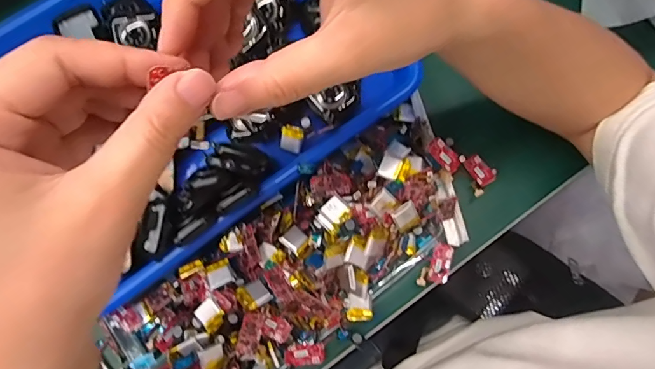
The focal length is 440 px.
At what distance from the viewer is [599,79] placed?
0.266 meters

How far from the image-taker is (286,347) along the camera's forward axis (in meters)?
0.322

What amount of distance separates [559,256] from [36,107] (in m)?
0.735

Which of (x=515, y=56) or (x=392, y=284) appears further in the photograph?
(x=392, y=284)

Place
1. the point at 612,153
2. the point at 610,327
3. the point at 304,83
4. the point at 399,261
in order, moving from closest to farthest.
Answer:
1. the point at 304,83
2. the point at 610,327
3. the point at 612,153
4. the point at 399,261

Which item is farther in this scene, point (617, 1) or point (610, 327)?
point (617, 1)

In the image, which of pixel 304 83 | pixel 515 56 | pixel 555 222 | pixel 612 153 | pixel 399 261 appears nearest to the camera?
pixel 304 83

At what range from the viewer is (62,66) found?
0.442 feet

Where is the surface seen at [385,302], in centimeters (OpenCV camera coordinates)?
(4.5, 9.2, 34.3)

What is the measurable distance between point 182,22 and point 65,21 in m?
0.286

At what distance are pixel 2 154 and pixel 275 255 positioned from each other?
220mm

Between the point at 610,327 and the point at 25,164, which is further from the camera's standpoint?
the point at 610,327

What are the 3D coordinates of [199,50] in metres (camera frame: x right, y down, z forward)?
(-0.050, -0.052, 0.171)

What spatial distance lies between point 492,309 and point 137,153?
40.4cm

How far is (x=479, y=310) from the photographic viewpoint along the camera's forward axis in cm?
44.8

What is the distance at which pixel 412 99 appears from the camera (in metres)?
0.375

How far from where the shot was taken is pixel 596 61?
0.265 meters

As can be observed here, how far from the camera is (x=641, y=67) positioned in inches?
11.70

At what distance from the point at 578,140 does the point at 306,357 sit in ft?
0.857

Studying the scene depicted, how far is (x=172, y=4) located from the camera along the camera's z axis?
0.147 metres

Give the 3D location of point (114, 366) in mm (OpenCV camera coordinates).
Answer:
(-163, 139, 336)

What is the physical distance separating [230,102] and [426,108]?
24.4cm

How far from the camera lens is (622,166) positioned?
283 mm
